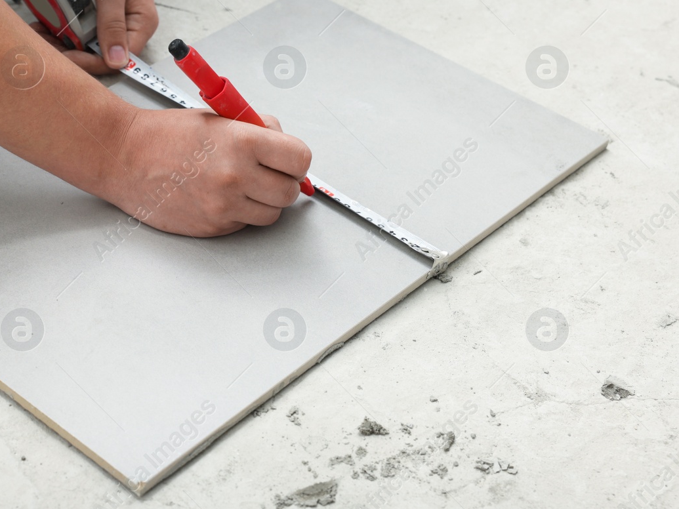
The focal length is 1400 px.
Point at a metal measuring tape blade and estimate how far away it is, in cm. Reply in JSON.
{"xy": [321, 186], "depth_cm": 81.5}
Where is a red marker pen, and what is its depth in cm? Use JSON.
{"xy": [220, 92], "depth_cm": 75.6}
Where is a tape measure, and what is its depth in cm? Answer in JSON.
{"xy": [77, 31], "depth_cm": 90.0}
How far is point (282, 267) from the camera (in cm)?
77.7
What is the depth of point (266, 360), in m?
0.730
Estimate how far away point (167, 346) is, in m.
0.734
